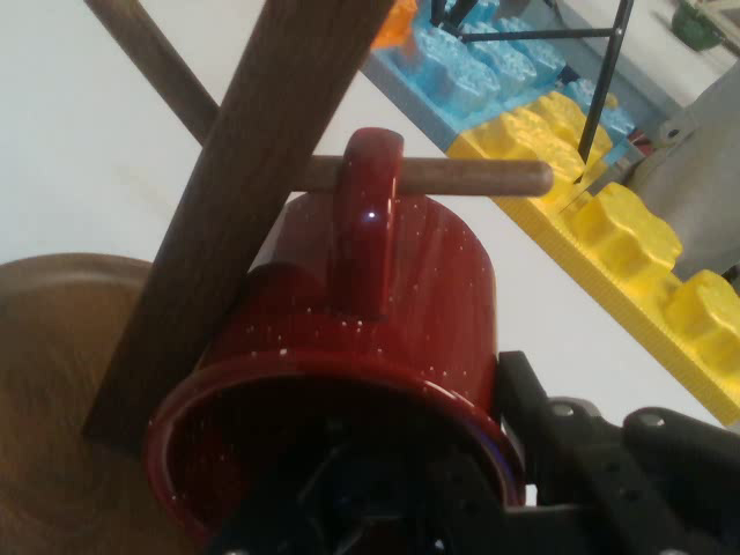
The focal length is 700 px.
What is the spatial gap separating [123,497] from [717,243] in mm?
935

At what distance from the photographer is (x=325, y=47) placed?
0.423ft

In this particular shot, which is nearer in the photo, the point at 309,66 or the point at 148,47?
the point at 309,66

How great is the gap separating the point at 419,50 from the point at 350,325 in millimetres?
749

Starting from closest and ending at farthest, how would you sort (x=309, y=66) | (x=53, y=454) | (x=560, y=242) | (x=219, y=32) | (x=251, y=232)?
1. (x=309, y=66)
2. (x=251, y=232)
3. (x=53, y=454)
4. (x=219, y=32)
5. (x=560, y=242)

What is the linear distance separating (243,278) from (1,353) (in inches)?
4.65

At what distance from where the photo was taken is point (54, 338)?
0.251 metres

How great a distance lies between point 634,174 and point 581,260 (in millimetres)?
297

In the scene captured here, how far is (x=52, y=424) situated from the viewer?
233 mm

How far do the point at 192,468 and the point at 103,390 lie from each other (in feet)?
0.167

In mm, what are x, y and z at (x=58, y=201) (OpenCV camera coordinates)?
(-139, -33, 313)

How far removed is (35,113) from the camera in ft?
1.115

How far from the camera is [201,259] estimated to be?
164mm

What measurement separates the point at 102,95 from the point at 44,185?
83 mm

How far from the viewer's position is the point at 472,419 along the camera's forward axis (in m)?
0.140

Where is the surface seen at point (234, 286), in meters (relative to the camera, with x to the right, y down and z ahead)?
(-0.033, 0.002, 0.169)

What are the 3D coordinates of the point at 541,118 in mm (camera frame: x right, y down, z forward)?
(228, -213, 944)

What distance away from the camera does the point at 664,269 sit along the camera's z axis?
80.7 cm

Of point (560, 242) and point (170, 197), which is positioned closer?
point (170, 197)

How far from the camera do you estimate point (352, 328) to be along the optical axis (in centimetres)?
14.2

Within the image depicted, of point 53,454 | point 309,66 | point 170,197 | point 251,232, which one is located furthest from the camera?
point 170,197

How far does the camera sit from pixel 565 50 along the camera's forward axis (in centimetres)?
119.5

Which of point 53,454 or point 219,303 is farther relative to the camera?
point 53,454
